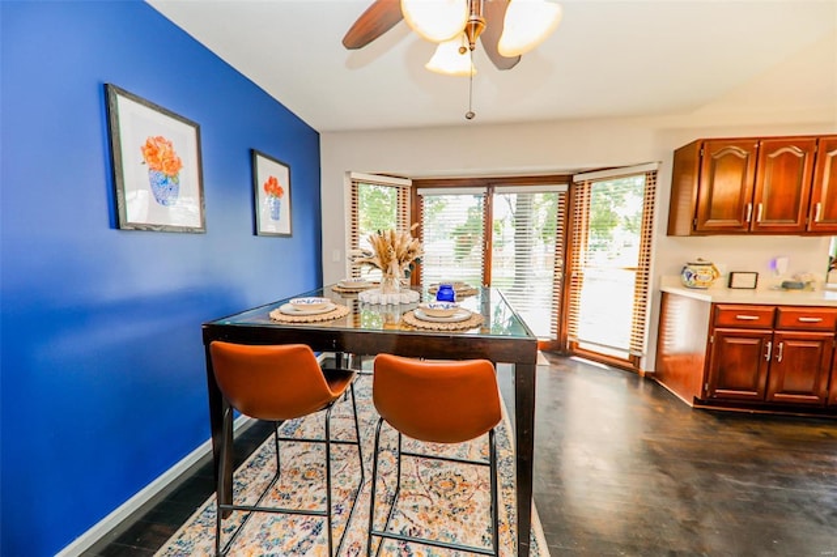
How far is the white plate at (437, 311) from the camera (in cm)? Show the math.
Opposite edges: (415, 310), (458, 310)
True span ~ 19.2 cm
Span in pixels = 458 - 415 = 43 px
Focal length ~ 330 px
Distance from the camera = focal length * true span / span in pixels = 330 * 19.2 / 43 = 147.3 cm
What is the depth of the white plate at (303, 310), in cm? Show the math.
Opposite edges: (277, 309), (335, 309)
True span ~ 27.1 cm
Span in pixels = 335 - 277 = 58 px
Distance from the camera = focal length * true span / span in pixels = 330 * 27.1 / 58 = 154.2 cm
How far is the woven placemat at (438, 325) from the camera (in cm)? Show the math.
Opposite edges: (402, 320), (482, 322)
True span ~ 33.3 cm
Span in pixels = sqrt((482 - 402)**2 + (322 - 320)**2) = 80 px
Distance from the camera = focal length * true span / span in pixels = 330 * 33.3 / 80 = 137.4 cm
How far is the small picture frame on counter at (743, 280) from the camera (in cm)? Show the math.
Opposite edges: (728, 279), (758, 280)
True span ~ 26.6 cm
Span in pixels = sqrt((758 - 728)**2 + (280 - 279)**2) = 30 px
Distance from the camera = focal length * true span / span in pixels = 330 * 26.6 / 30 = 292.6 cm
